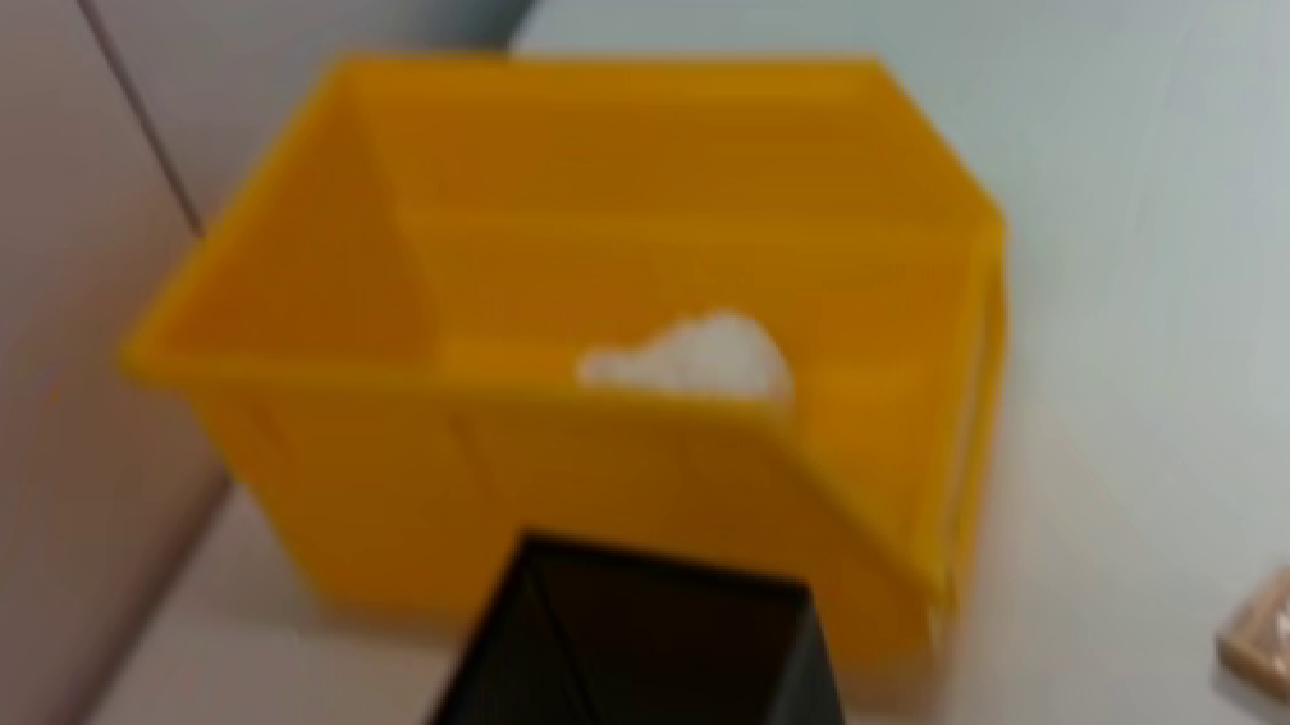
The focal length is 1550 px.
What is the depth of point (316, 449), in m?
0.418
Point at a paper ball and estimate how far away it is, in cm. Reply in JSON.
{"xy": [689, 352], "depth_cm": 47.9}
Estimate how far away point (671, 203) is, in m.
0.494
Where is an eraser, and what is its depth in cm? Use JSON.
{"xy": [1283, 628], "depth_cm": 40.8}
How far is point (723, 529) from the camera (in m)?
0.391
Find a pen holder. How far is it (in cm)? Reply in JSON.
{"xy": [641, 687], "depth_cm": 37.4}
